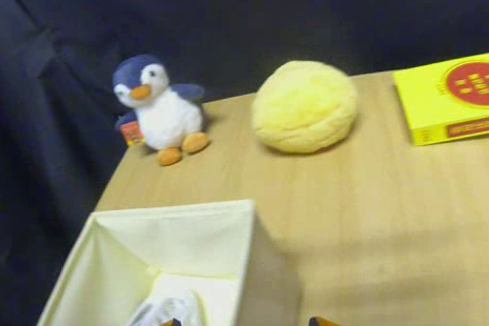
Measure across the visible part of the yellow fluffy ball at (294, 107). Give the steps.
Physical size: about 16.1 cm
Endpoints: (250, 107), (359, 107)
Size in pixels = 359 - 250 = 109 px
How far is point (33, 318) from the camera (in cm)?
82.8
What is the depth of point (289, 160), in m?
0.536
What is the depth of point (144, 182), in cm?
65.5
